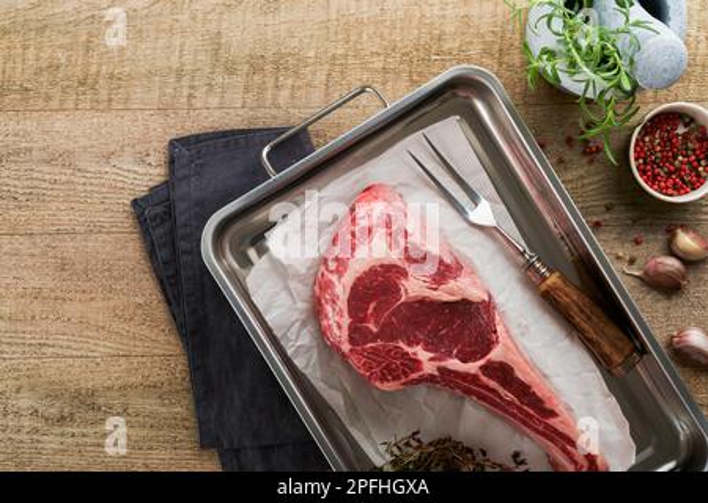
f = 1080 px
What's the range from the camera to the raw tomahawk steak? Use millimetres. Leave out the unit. 748
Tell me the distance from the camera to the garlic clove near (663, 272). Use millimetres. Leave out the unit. 782
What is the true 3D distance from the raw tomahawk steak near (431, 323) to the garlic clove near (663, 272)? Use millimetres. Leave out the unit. 176
